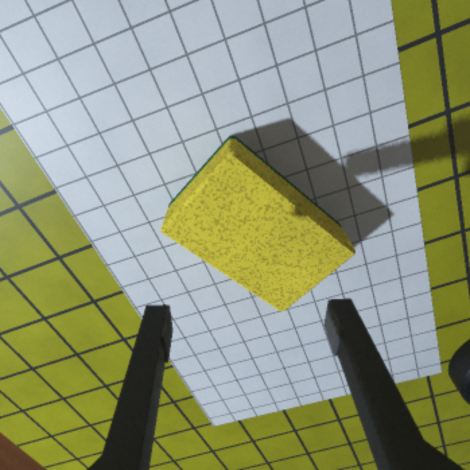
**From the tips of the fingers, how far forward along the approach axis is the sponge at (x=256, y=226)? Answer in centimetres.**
6

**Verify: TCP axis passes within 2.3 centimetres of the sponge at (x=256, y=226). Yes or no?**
yes

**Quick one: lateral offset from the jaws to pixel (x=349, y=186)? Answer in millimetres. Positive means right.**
73

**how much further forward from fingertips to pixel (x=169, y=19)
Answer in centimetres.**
10

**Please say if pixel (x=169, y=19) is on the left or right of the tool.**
left

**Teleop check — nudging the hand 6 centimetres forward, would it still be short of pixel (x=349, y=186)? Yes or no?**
yes

